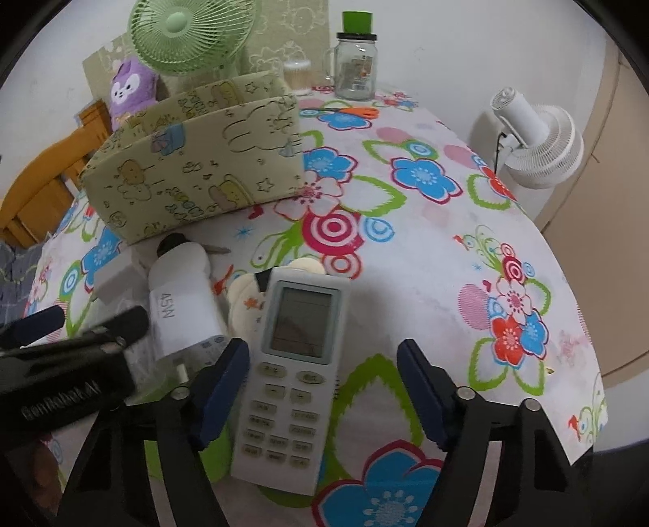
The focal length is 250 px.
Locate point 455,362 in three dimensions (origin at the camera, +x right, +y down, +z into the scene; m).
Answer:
(0.086, 0.055, 0.139)

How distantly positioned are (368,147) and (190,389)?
0.983ft

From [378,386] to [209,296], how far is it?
11.5cm

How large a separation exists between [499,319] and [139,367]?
0.248 metres

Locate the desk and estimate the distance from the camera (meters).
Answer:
(426,251), 0.185 meters

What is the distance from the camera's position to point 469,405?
6.3 cm

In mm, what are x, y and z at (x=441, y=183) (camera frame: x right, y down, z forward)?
(128, -103, 235)

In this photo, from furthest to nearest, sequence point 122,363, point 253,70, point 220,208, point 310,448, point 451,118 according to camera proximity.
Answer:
point 451,118, point 253,70, point 220,208, point 310,448, point 122,363

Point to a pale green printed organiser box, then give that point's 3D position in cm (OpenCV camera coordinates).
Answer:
(195, 166), at (-9.8, -8.5, 16.0)

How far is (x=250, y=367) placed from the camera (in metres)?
0.116

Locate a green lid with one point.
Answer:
(357,23)

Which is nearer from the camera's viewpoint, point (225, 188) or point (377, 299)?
point (377, 299)

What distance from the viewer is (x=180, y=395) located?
2.67 inches

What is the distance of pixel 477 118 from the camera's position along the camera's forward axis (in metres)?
0.532

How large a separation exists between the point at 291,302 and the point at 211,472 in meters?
0.111

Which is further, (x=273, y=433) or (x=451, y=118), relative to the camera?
(x=451, y=118)

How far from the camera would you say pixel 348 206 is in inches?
8.43

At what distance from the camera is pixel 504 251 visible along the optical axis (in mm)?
185

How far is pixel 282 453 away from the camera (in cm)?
9.9

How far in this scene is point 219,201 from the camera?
0.644ft
